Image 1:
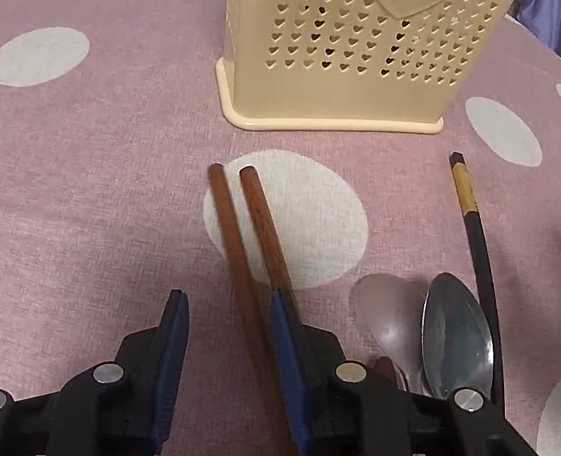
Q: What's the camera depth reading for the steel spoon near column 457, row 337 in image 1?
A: 0.135 m.
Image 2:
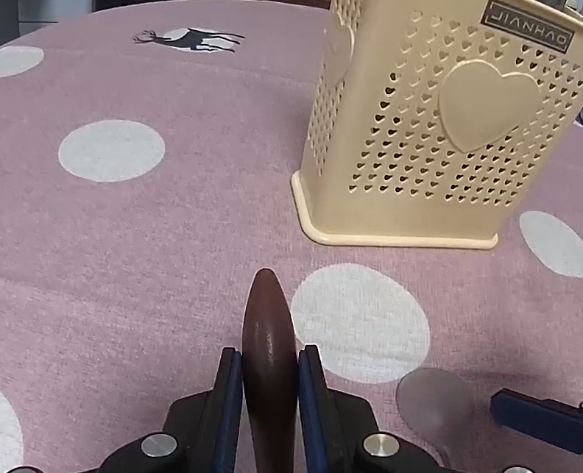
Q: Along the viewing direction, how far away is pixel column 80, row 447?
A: 0.145 m.
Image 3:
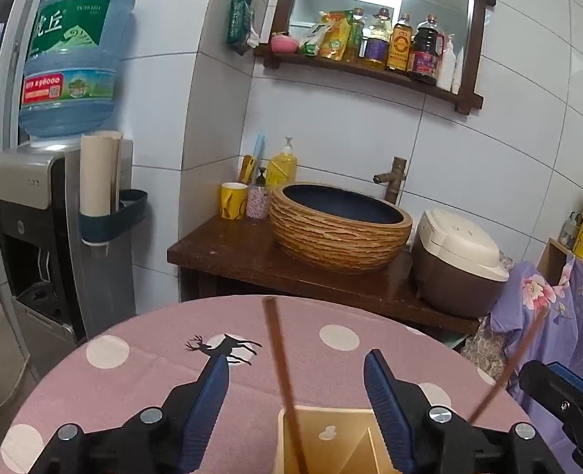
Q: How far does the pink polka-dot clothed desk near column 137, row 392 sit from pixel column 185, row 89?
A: 0.639 m.
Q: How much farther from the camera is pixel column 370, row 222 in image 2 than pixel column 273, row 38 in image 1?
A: 0.096 m.
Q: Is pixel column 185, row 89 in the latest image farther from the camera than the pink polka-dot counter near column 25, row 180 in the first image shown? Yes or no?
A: Yes.
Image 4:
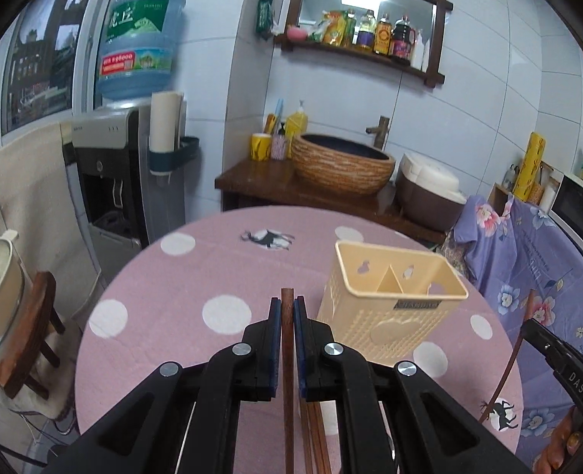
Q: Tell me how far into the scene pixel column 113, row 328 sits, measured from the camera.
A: 0.242 m.
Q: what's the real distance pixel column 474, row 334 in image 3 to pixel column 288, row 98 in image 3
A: 0.927 m.
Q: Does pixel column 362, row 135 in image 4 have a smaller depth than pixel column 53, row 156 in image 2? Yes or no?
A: No.
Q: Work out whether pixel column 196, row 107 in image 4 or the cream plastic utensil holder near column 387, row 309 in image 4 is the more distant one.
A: Pixel column 196, row 107 in image 4.
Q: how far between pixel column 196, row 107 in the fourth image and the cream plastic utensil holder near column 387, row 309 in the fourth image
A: 0.813 m.
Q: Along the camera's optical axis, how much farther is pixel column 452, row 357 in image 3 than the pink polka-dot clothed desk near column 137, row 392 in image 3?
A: 0.168 m.
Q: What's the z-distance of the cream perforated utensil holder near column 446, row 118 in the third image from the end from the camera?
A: 0.195 m.
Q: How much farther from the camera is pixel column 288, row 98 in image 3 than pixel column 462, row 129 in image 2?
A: 0.782 m.
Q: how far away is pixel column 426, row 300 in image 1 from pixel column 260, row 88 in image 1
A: 0.116 m.
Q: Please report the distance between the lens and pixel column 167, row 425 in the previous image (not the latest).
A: 0.065 m.
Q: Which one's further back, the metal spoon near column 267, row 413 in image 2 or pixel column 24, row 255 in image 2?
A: Pixel column 24, row 255 in image 2.
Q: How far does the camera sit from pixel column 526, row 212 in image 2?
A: 0.314 m.
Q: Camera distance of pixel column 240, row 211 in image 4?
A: 0.560 m.
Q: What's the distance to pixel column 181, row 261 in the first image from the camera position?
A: 0.145 m.
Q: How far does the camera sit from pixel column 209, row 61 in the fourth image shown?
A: 0.578 m.
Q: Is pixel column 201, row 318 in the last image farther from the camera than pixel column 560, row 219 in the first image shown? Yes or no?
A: Yes.
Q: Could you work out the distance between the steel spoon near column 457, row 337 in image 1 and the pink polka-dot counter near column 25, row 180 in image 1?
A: 0.192 m.
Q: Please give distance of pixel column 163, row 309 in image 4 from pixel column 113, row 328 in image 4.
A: 0.087 m.
